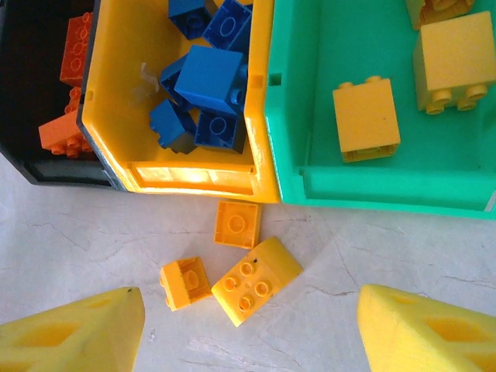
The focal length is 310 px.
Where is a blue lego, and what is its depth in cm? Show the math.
Position in the image: (212, 79)
Edges: (207, 110), (217, 48)
Apparent size = √((217 − 207)² + (110 − 48)²) = 63 px
Real size ≈ 3.8 cm
Distance = focal length × real size / apparent size = 310 × 3.8 / 63 = 18.7 cm
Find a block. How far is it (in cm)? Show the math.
Position in the image: (364, 106)
Edges: (360, 84), (372, 158)
Apparent size = √((372 − 360)² + (158 − 84)²) = 75 px
Real size ≈ 4.5 cm
Distance = focal length × real size / apparent size = 310 × 4.5 / 75 = 18.6 cm
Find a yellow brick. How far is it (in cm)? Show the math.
Position in the image: (455, 53)
Edges: (450, 20), (460, 110)
Apparent size = √((460 − 450)² + (110 − 20)²) = 91 px
Real size ≈ 4.9 cm
Distance = focal length × real size / apparent size = 310 × 4.9 / 91 = 16.7 cm
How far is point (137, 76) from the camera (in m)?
0.219
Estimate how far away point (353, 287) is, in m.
0.196
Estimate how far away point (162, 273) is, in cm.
22.2
